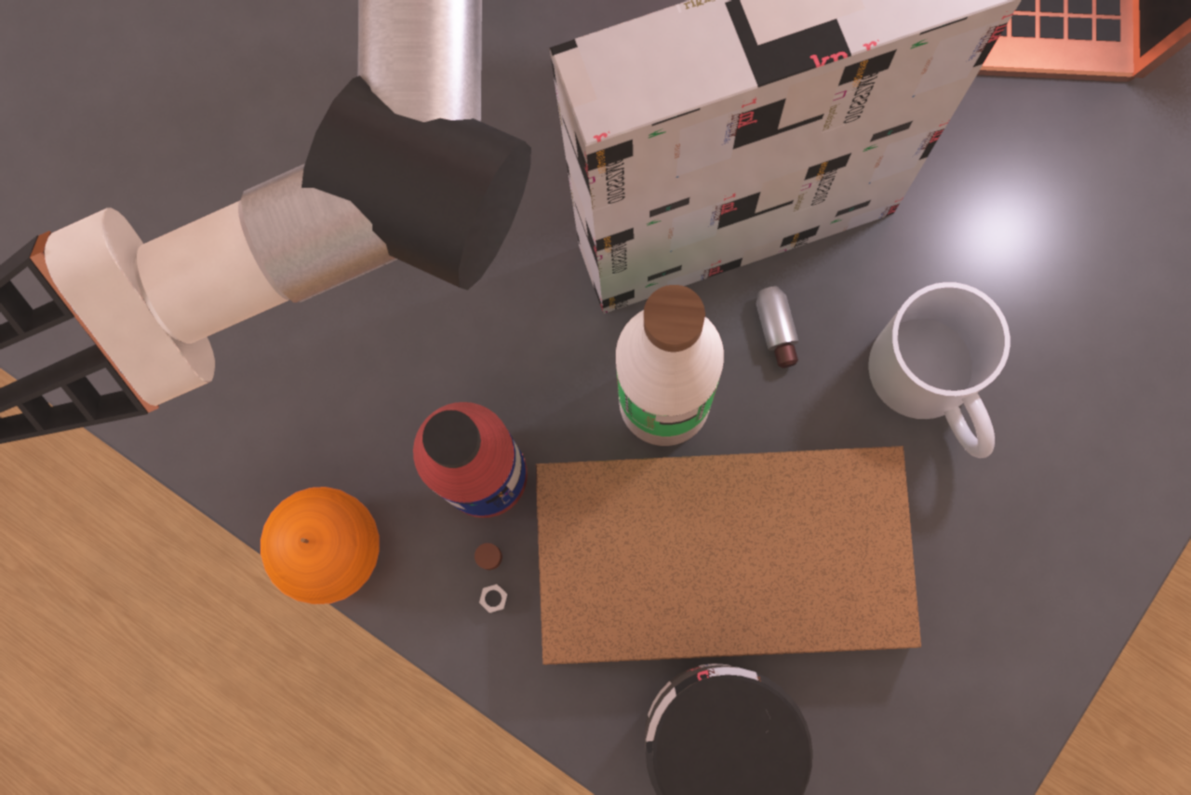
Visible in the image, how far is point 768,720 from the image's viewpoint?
0.681 meters

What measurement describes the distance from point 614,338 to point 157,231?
32.3 cm

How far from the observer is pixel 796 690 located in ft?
2.693

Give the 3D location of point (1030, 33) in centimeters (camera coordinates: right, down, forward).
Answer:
(29.6, -24.8, 88.3)

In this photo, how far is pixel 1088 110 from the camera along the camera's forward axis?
0.885m

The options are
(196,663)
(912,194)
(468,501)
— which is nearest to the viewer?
(468,501)

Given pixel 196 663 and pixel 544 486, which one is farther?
pixel 196 663

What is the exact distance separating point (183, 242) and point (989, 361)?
493 millimetres

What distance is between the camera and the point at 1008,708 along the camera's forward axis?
2.673 ft

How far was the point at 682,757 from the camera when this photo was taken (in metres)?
0.679

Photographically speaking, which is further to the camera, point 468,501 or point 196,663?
point 196,663

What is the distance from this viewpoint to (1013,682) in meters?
0.817

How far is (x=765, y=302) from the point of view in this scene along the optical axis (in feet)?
2.784

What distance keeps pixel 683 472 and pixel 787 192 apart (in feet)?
0.613

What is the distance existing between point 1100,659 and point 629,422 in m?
0.332

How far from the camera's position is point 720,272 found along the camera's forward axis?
2.851 feet

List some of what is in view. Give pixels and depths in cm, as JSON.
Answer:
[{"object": "bottle", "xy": [470, 460], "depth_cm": 70.2}, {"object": "nut", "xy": [487, 592], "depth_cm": 83.0}]

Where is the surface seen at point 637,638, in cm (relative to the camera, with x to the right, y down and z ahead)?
(2.6, 14.7, 79.7)
